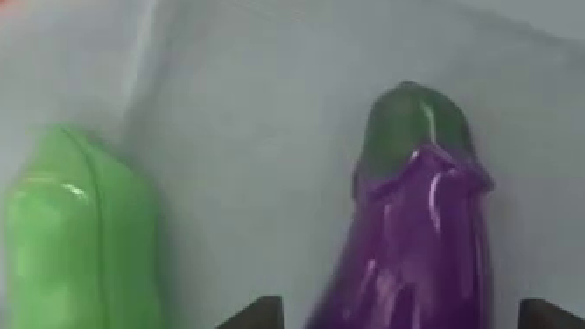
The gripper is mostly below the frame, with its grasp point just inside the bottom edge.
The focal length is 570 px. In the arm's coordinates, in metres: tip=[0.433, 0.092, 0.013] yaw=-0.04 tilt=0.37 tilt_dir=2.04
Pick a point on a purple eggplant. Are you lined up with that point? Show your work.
Purple eggplant: at (396, 305)
Going straight down, the gripper lands at: (413, 319)
Offset right in the picture ≈ -0.003 m
Offset up in the picture ≈ 0.004 m
Picture right, in the arm's axes = (cos(yaw), sin(yaw)) = (cos(-0.04), sin(-0.04)) = (0.999, -0.040)
Picture up, in the arm's axes = (-sin(yaw), cos(yaw)) = (0.040, 0.999)
Move = offset right · picture right + offset up · picture up = -0.003 · (0.999, -0.040) + 0.004 · (0.040, 0.999) = (-0.003, 0.004) m
Target = tip + move = (0.433, 0.092) + (-0.003, 0.004) = (0.430, 0.096) m
Distance to move = √((-0.003)² + 0.004²) = 0.005 m
Lined up (within 0.02 m)? 0.005 < 0.02, so yes
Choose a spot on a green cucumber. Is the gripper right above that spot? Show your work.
Green cucumber: at (81, 268)
Going straight down, the gripper lands at: (413, 319)
Offset right in the picture ≈ -0.067 m
Offset up in the picture ≈ 0.009 m
Picture right, in the arm's axes = (cos(yaw), sin(yaw)) = (cos(-0.04), sin(-0.04)) = (0.999, -0.040)
Picture up, in the arm's axes = (-sin(yaw), cos(yaw)) = (0.040, 0.999)
Move = offset right · picture right + offset up · picture up = -0.067 · (0.999, -0.040) + 0.009 · (0.040, 0.999) = (-0.067, 0.012) m
Target = tip + move = (0.433, 0.092) + (-0.067, 0.012) = (0.366, 0.104) m
Distance to move = √((-0.067)² + 0.012²) = 0.068 m
Lined up (within 0.02 m)? 0.068 ≥ 0.02, so no
